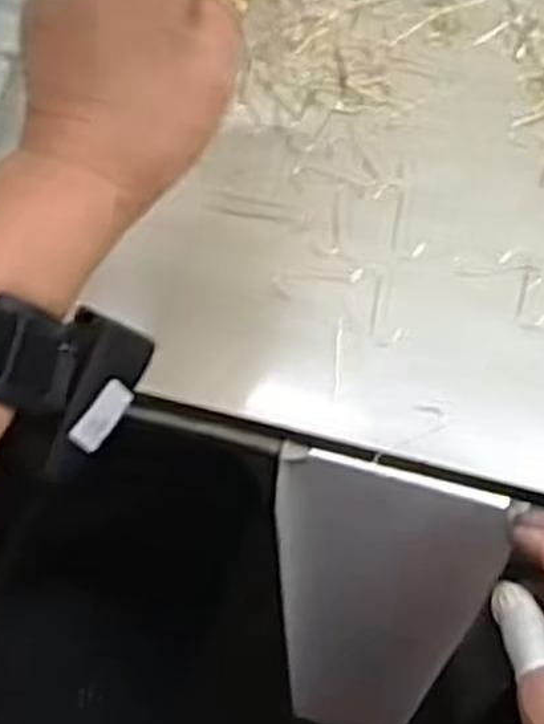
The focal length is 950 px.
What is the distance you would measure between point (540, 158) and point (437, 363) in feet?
0.407

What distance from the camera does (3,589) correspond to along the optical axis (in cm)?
61.5

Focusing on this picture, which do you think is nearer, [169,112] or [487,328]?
[169,112]

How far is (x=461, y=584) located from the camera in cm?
44.7

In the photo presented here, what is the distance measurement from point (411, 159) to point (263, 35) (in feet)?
0.341

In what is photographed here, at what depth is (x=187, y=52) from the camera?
0.378 m

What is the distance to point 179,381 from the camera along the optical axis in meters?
0.447

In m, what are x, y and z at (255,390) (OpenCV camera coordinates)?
(-0.007, 0.014, 0.449)

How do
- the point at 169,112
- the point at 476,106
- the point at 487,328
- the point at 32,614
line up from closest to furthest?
the point at 169,112, the point at 487,328, the point at 476,106, the point at 32,614

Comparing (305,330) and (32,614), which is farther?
(32,614)

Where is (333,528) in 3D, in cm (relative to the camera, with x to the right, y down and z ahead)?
(3.0, 8.2, 46.1)

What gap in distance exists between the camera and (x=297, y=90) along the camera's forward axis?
52.0 cm

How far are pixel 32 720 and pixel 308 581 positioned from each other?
0.855 feet

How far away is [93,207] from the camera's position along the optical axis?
1.196 ft

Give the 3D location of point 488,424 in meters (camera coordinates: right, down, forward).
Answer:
(0.101, 0.029, 0.434)

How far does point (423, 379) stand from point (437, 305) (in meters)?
0.040

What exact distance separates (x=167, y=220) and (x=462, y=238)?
0.468 ft

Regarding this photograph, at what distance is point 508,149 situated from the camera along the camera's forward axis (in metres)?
0.496

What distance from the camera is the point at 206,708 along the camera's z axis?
0.667 metres

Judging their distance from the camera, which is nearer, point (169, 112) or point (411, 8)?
point (169, 112)

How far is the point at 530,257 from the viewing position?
0.468m

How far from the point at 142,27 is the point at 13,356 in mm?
124

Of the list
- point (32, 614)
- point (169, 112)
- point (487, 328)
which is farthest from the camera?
point (32, 614)
